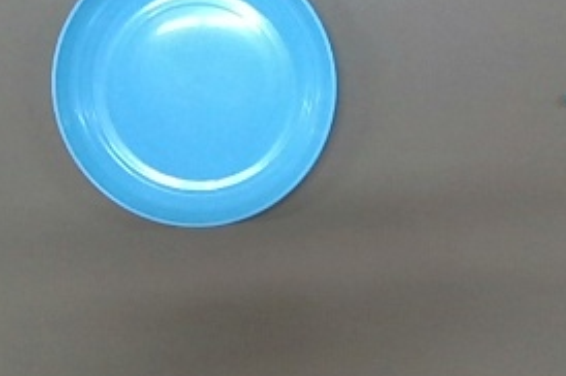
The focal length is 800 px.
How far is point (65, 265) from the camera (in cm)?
59.4
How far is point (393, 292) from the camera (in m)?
0.602
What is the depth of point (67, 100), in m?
0.561
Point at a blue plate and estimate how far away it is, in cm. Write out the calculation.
Location: (195, 85)
Edges: (52, 86), (337, 86)
Apparent size = 337 − 52 = 285 px
Physical size ≈ 19.9 cm
Depth = focal length × physical size / apparent size = 800 × 19.9 / 285 = 55.9 cm
